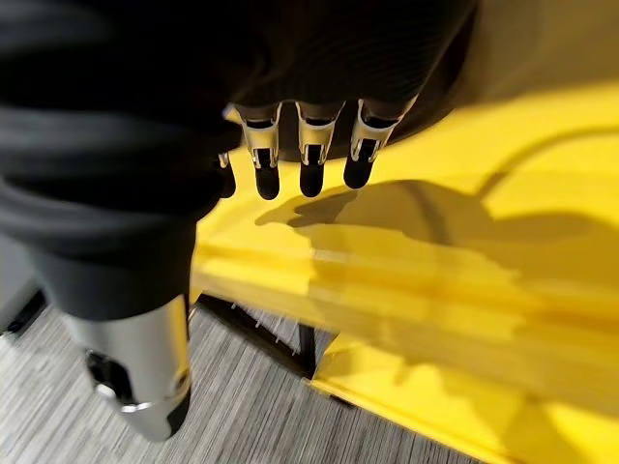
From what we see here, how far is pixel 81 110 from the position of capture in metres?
0.043

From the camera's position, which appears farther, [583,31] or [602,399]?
[583,31]

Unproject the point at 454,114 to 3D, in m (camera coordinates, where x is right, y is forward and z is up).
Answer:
(0.098, 0.189, 0.081)

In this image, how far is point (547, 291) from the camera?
0.122 meters

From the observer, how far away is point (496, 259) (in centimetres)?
14.3

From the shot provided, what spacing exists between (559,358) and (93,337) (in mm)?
139

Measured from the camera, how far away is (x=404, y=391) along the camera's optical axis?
0.442 meters

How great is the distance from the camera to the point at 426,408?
0.415 metres

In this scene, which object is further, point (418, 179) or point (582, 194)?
point (418, 179)

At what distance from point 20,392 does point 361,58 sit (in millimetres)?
1570

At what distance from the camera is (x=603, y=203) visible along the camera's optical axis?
5.57 inches

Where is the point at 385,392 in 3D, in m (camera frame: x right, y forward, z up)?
(0.134, 0.454, -0.217)

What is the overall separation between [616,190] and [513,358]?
0.100 m

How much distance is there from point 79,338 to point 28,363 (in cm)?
158.6

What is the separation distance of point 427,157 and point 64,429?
126.7cm

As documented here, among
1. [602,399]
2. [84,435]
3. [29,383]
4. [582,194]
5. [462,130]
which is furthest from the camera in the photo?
[29,383]

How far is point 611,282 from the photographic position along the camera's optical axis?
0.383 feet

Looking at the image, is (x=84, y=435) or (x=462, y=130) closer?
(x=462, y=130)

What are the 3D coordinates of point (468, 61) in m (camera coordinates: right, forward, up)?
(0.104, 0.184, 0.111)

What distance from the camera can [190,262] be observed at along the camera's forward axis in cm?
6.6

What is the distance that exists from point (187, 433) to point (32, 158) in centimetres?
95.2

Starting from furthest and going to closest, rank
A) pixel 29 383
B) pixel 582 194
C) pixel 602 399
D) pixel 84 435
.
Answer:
pixel 29 383 → pixel 84 435 → pixel 582 194 → pixel 602 399

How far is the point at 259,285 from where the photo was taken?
7.00 inches
